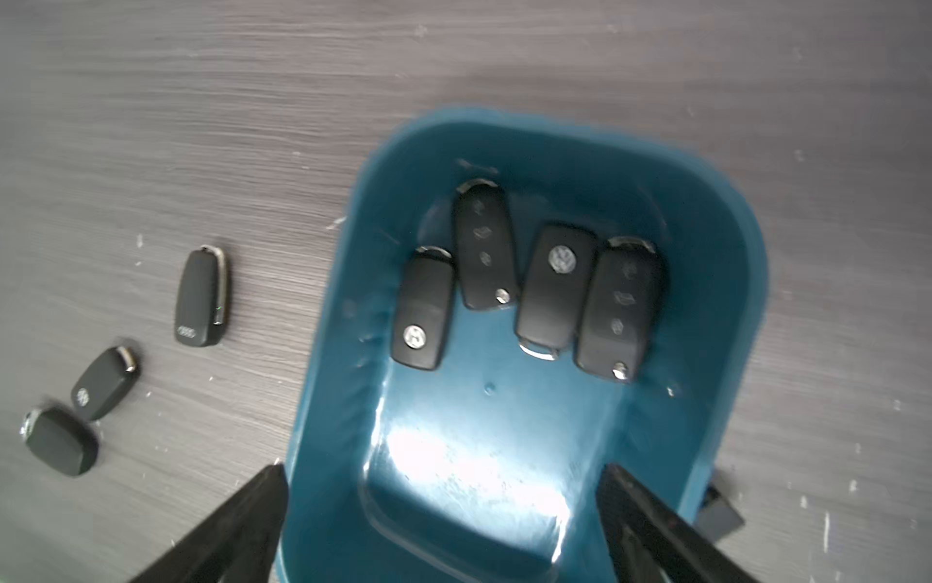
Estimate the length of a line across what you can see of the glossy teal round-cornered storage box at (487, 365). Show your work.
True span ≈ 16.2 cm
Edges: (319, 325), (726, 423)
Apparent span = sqrt((726 - 319)^2 + (423 - 325)^2) = 419 px
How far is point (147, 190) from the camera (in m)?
0.28
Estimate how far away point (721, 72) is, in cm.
16.7
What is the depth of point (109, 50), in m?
0.28
